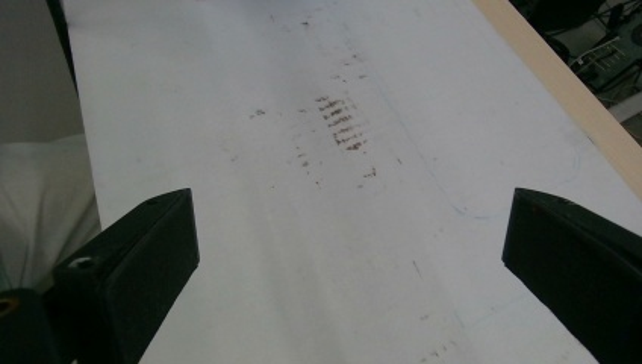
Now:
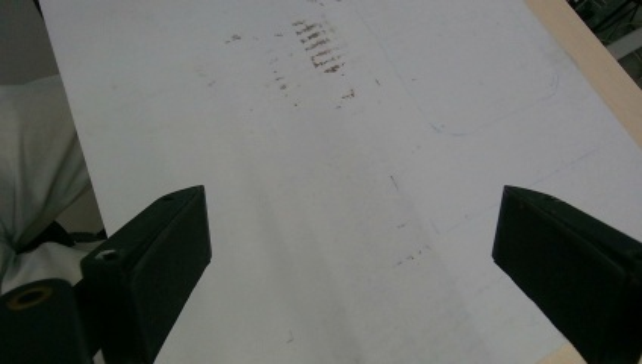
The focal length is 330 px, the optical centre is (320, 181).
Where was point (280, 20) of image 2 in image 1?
[304, 96]
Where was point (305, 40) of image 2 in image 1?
[327, 116]
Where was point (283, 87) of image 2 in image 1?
[305, 164]
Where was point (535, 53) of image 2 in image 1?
[555, 134]
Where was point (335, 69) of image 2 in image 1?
[357, 146]
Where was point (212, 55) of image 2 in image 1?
[236, 130]
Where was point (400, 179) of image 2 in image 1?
[423, 265]
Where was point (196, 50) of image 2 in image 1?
[220, 125]
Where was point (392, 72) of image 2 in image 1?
[414, 150]
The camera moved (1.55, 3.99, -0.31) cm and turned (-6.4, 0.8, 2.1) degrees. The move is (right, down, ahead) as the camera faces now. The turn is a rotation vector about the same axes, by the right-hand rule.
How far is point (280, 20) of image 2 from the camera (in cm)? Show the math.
In image 1: (304, 96)
Lens distortion: small
With the camera's turn undone = (304, 96) rotated by (6.4, -0.8, -2.1) degrees = (295, 56)
Parallax in y = 56 − 20 = 36 px
Pixels from centre = 56 − 181 = -125 px
Depth = (focal length × move down − pixels from centre × move ahead) ÷ parallax = (330 × 3.99 − (-125) × (-0.31)) ÷ 36 = (1316.7 − 38.75) ÷ 36 = 1277.95 ÷ 36 = 35.5 cm
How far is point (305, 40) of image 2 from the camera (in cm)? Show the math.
In image 1: (327, 116)
Lens distortion: small
With the camera's turn undone = (327, 116) rotated by (6.4, -0.8, -2.1) degrees = (319, 77)
Parallax in y = 77 − 40 = 37 px
Pixels from centre = 77 − 181 = -104 px
Depth = (focal length × move down − pixels from centre × move ahead) ÷ parallax = (330 × 3.99 − (-104) × (-0.31)) ÷ 37 = (1316.7 − 32.24) ÷ 37 = 1284.46 ÷ 37 = 34.7 cm
